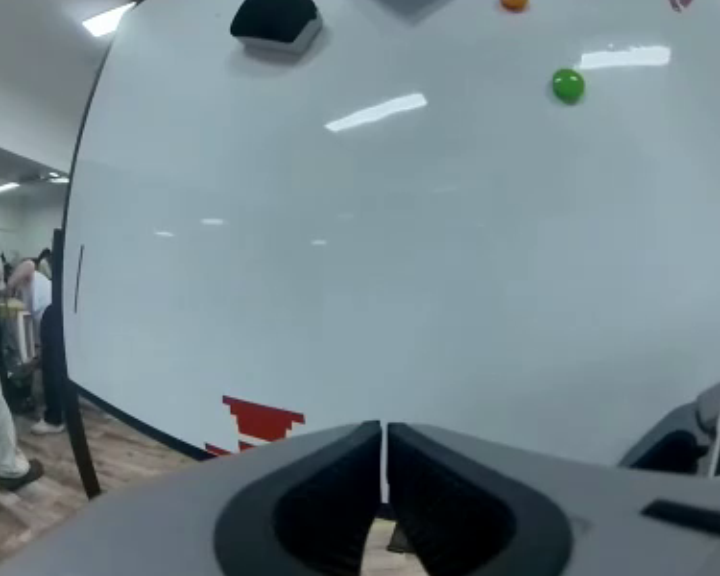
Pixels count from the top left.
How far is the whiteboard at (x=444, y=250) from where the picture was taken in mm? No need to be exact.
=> 231 millimeters
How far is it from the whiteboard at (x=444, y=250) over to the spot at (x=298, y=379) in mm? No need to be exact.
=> 185 millimeters
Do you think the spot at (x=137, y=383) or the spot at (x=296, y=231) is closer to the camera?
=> The spot at (x=296, y=231)
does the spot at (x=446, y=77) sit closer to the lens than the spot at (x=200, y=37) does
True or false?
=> True
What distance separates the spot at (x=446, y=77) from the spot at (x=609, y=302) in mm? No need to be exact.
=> 245 millimeters
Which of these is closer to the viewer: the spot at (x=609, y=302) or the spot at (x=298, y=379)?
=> The spot at (x=609, y=302)
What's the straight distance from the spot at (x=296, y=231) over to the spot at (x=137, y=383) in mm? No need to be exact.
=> 356 millimeters
